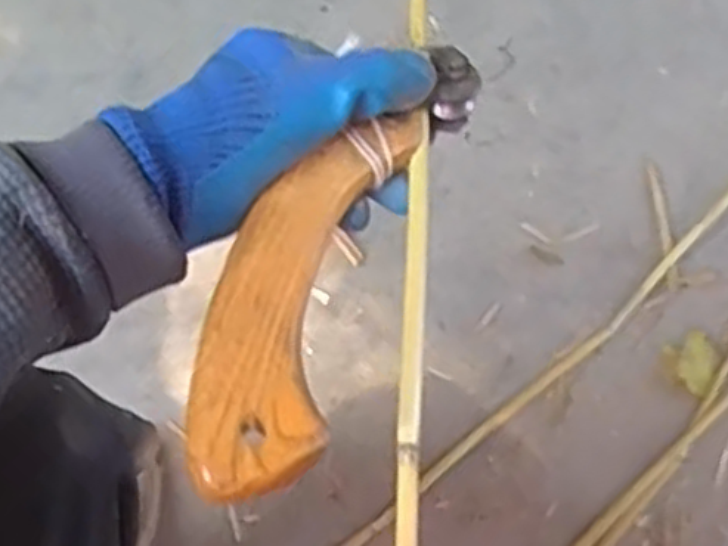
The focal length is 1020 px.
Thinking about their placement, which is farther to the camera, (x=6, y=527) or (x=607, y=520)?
(x=607, y=520)

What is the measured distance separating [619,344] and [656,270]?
10.1 centimetres

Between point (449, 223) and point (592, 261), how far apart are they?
0.537ft

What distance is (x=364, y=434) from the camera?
101.0cm

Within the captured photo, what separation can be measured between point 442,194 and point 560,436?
32.5 centimetres

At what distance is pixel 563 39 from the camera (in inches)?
51.70

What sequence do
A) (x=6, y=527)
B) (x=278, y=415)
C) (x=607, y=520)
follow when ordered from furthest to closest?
1. (x=607, y=520)
2. (x=6, y=527)
3. (x=278, y=415)

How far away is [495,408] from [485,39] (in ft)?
1.68

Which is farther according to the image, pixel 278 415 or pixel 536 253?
pixel 536 253

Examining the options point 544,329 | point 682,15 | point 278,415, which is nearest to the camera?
point 278,415

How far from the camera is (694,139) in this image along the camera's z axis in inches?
47.60

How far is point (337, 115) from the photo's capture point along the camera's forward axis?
0.43 m

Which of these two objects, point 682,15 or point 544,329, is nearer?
point 544,329

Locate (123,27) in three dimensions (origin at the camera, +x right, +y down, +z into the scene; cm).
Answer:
(-29.0, -29.6, 123.3)

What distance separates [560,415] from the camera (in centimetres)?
102.1

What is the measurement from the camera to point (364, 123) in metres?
0.44

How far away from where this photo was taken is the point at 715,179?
1178 millimetres

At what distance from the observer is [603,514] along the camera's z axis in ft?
3.14

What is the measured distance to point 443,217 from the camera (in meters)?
1.17

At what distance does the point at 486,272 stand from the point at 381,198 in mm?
686

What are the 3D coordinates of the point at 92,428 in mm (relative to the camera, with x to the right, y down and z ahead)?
(-130, 75, 490)

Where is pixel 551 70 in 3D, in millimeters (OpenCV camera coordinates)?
(234, -253, 1280)

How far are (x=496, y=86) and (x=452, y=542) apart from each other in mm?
569
